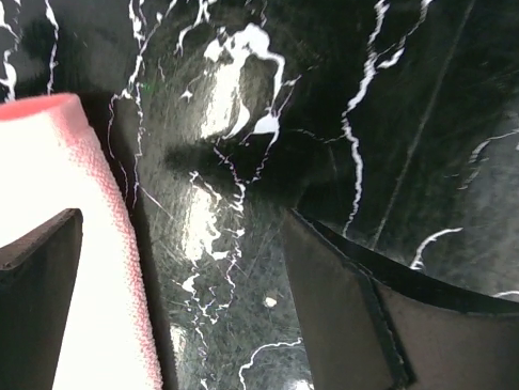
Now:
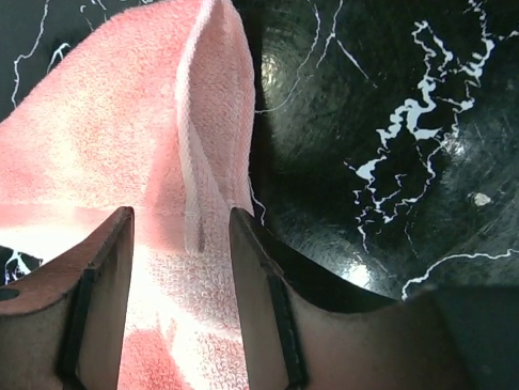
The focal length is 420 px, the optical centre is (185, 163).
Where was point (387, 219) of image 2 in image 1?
[213, 321]
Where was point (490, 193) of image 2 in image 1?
[274, 297]
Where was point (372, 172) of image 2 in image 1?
[193, 286]
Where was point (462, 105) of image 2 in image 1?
[238, 232]
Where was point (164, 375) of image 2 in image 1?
out of view
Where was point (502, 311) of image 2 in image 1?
on the gripper
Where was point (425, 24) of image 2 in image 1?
[196, 173]
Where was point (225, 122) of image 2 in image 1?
hidden
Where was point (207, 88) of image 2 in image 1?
hidden
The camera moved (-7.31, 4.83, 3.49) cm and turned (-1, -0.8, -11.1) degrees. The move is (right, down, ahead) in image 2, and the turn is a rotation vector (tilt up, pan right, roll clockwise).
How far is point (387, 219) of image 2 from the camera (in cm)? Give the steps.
In image 1: (213, 321)
Lens distortion: small
With the camera's turn undone = (213, 321) rotated by (1, 0.8, 11.1) degrees = (189, 316)
Shift in x = 189 - 387 = -198 px
Pixels from centre = 189 - 185 = 4 px
Depth = (focal length · move right - pixels from centre · move ahead) / shift = (420 · (-7.31) - 4 · 3.49) / (-198) = (-3070.2 - 13.96) / (-198) = -3084.16 / (-198) = 15.6 cm
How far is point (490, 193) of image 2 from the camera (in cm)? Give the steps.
In image 1: (274, 297)
Lens distortion: small
With the camera's turn undone = (274, 297) rotated by (1, 0.8, 11.1) degrees = (253, 304)
Shift in x = 253 - 490 = -237 px
Pixels from centre = 253 - 185 = 68 px
Depth = (focal length · move right - pixels from centre · move ahead) / shift = (420 · (-7.31) - 68 · 3.49) / (-237) = (-3070.2 - 237.32) / (-237) = -3307.52 / (-237) = 14.0 cm
